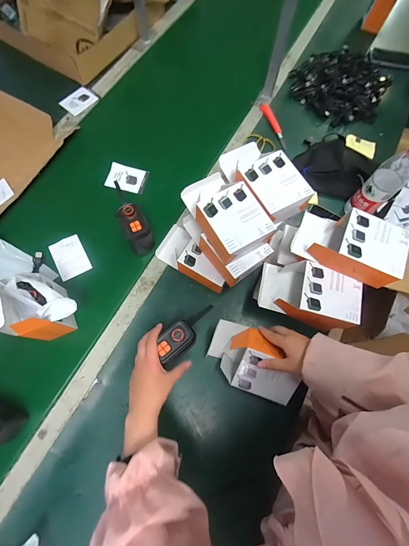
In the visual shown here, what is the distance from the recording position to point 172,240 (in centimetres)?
62.9

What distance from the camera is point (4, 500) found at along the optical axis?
45.7 cm

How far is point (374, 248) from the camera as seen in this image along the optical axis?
453 millimetres

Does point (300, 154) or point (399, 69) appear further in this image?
point (399, 69)

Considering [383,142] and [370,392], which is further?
[383,142]

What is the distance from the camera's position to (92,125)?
744mm

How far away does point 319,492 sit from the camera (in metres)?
0.232

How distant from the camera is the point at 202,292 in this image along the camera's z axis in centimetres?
59.9

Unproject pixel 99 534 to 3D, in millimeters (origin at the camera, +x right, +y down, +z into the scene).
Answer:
(-117, 293, 297)

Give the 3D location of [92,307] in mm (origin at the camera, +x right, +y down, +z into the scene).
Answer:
(-267, 81, 629)

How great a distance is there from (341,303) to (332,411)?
18.2 centimetres

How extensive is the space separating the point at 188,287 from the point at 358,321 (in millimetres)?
342

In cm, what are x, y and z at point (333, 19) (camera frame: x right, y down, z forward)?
(46.4, -90.8, 94.9)

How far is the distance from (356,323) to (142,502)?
0.419 meters

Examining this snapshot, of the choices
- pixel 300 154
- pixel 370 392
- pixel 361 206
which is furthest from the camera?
pixel 300 154

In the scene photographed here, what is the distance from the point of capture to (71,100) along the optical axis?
745mm

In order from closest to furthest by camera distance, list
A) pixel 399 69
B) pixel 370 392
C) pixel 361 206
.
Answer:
pixel 370 392, pixel 361 206, pixel 399 69

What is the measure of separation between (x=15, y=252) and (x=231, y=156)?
51.8 centimetres

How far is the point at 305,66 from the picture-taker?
2.702 feet

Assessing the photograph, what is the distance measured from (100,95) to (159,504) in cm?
94.0

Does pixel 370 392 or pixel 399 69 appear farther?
pixel 399 69

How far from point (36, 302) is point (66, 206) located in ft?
0.903

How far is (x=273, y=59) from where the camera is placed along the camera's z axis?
0.697 m
